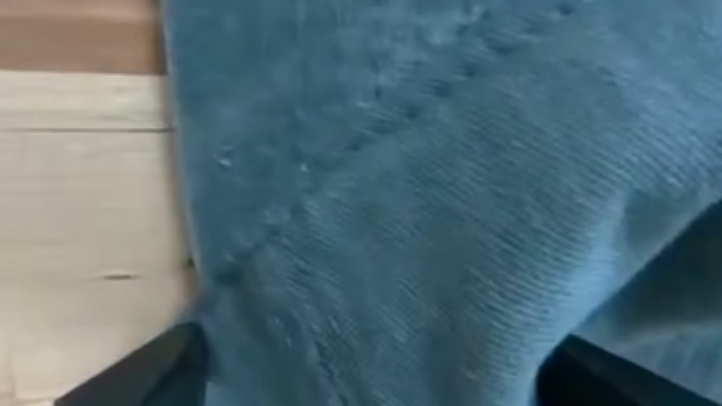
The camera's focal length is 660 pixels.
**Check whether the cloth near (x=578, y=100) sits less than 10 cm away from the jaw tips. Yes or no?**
Yes

